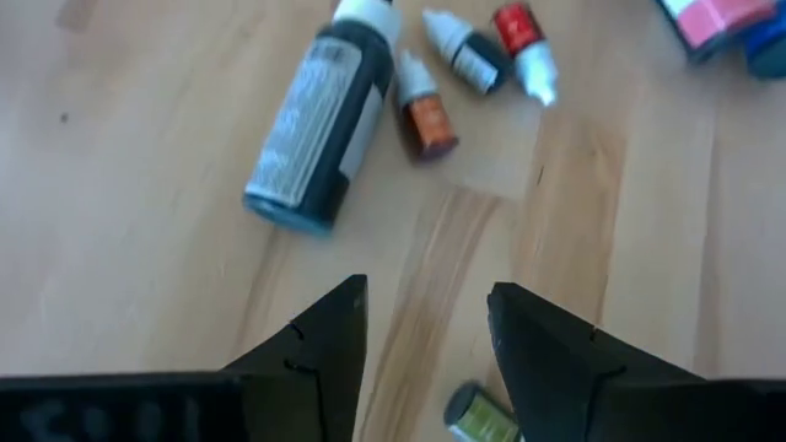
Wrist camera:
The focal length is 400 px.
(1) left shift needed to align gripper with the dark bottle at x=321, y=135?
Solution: yes
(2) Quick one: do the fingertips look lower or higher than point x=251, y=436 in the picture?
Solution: higher
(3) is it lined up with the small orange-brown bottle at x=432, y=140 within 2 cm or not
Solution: no
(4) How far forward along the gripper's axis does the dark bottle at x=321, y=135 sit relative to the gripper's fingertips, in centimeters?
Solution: 5.5
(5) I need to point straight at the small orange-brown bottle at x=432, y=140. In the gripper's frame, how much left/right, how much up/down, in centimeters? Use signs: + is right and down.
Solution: 0.5, -3.2
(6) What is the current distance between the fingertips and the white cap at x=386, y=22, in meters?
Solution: 0.120
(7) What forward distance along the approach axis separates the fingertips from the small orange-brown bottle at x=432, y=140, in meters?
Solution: 0.079
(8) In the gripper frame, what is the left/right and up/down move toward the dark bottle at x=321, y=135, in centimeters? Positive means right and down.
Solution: -3.8, -3.7
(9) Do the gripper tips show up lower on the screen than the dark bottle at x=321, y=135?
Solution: yes
